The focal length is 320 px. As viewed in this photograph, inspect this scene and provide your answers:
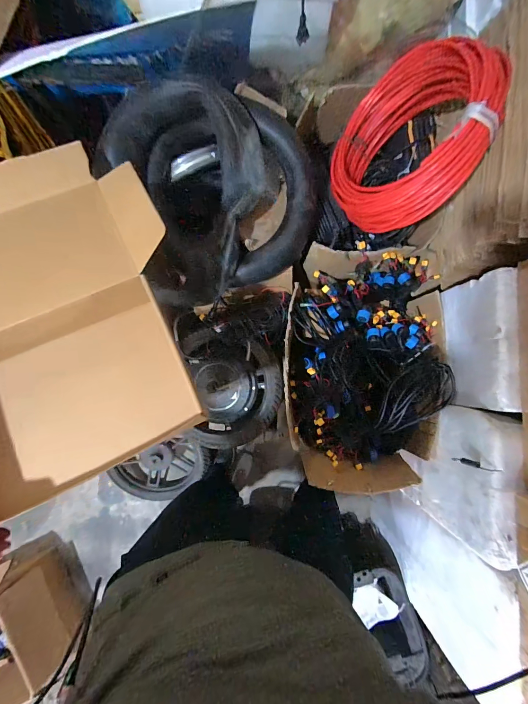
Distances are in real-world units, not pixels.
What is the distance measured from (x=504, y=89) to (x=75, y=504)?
1656 millimetres

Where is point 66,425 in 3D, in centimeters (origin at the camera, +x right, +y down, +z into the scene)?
(-39.3, 14.6, 62.9)

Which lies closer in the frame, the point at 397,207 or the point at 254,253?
the point at 397,207

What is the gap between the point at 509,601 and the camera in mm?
577

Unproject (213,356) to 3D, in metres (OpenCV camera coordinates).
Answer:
(-0.147, 0.014, 0.911)

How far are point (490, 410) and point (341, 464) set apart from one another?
379mm

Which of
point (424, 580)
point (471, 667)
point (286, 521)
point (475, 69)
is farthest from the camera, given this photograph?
point (286, 521)

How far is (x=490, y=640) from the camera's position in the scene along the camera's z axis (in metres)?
0.612

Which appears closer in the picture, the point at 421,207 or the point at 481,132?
the point at 481,132

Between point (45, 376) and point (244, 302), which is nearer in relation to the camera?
point (45, 376)

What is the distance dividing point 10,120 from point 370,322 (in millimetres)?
1174

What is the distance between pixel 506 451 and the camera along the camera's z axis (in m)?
0.596

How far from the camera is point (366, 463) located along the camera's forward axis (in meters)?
0.863

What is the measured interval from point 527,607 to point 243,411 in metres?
0.714

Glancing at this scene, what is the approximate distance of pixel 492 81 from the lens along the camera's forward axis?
1.902ft

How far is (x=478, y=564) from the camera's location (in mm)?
640

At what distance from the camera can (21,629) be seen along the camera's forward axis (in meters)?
0.935

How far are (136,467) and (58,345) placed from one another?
27.22 inches

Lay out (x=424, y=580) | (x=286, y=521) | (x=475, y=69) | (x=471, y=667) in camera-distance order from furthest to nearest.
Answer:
1. (x=286, y=521)
2. (x=424, y=580)
3. (x=471, y=667)
4. (x=475, y=69)

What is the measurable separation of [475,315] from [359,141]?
0.543 meters

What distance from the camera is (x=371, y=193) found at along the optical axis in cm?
73.4

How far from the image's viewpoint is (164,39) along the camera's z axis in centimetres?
68.7

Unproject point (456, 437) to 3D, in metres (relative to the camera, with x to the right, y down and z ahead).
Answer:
(0.425, 0.188, 0.698)
